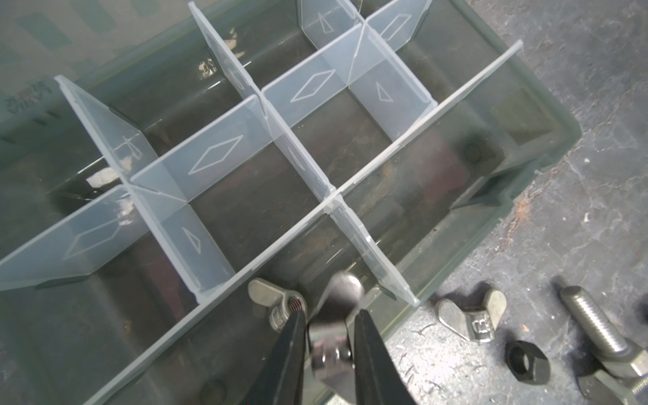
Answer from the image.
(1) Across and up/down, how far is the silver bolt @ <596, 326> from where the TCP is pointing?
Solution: right by 183 mm, then down by 56 mm
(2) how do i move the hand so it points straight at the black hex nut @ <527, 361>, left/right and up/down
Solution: right by 128 mm, then down by 66 mm
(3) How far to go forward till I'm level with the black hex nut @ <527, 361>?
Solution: about 21 mm
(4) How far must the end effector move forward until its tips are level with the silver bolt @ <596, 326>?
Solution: about 36 mm
